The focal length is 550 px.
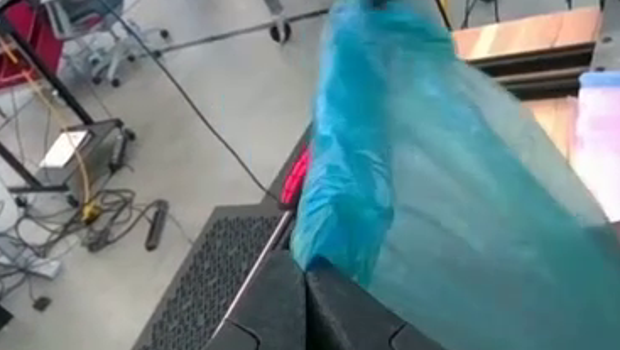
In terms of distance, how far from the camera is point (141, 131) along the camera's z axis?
309.0 centimetres

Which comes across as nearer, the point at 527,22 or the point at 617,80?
the point at 617,80

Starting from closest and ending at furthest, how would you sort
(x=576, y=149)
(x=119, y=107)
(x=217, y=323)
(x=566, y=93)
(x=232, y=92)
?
1. (x=576, y=149)
2. (x=566, y=93)
3. (x=217, y=323)
4. (x=232, y=92)
5. (x=119, y=107)

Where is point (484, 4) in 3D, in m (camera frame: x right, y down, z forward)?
(0.757, -0.753, 2.514)

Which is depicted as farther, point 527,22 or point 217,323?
point 217,323

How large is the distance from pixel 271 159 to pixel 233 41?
1.455 metres

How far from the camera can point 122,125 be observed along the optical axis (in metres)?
3.065

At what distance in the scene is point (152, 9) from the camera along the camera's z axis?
460.9 centimetres

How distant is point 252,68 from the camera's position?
306.1 centimetres

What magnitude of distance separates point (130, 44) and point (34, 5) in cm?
107.9

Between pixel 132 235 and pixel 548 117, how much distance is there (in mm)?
2011

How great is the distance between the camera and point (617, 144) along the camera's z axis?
0.553 meters

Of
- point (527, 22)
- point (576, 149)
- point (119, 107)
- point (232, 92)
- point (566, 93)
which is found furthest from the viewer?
point (119, 107)

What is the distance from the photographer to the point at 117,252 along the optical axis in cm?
228.6

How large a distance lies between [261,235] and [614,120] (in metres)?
0.611

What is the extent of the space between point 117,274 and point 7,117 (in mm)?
1958

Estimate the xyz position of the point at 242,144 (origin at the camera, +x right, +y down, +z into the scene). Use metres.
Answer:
(-0.316, -0.138, 2.491)

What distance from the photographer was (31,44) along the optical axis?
327.6 cm

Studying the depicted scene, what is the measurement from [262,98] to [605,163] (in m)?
2.302

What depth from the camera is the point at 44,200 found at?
112.16 inches

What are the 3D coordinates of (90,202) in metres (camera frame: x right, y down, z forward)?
(-1.106, 0.135, 2.648)

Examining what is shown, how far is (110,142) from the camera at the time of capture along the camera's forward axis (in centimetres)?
298.5

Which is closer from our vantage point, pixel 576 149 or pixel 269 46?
pixel 576 149
